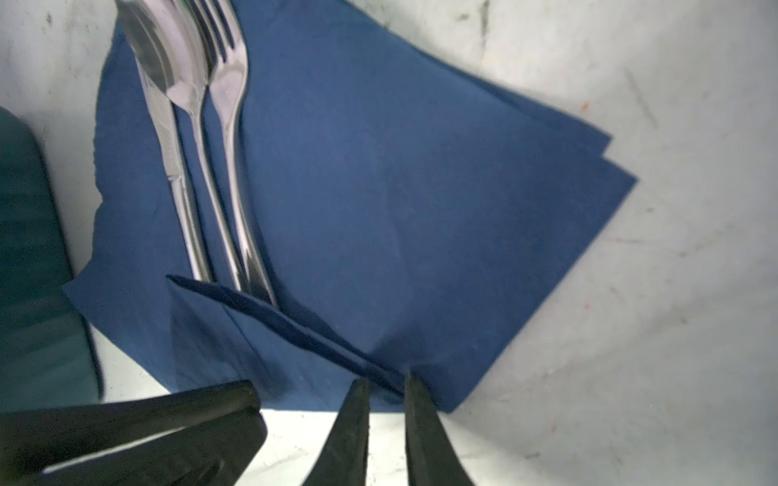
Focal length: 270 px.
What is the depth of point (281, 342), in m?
0.108
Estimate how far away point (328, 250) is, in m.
0.098
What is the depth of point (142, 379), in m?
0.179
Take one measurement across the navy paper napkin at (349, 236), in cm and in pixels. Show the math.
Physical size ≈ 13.0 cm
Edge pixels: (320, 410), (384, 30)
Size in the image = √((384 - 320)² + (410 - 30)²) = 385 px
